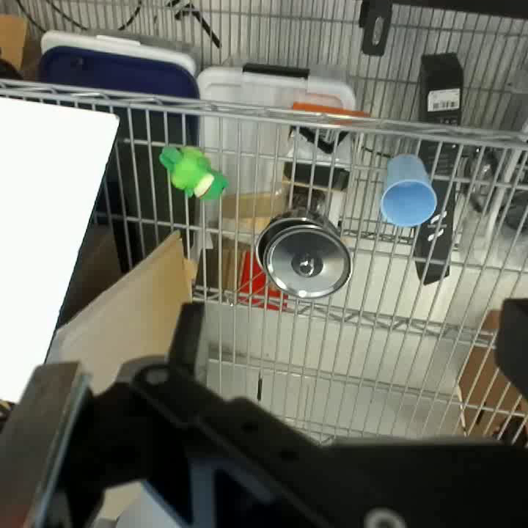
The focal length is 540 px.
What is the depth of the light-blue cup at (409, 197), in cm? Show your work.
Real size ~ 7.1 cm
Opposite edges: (404, 227), (417, 157)
Apparent size = sqrt((417 - 404)**2 + (227 - 157)**2) = 71 px
Distance = focal length * real size / apparent size = 540 * 7.1 / 71 = 54.0 cm
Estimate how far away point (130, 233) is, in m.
0.711
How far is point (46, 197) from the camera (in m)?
0.553
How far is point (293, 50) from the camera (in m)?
1.162
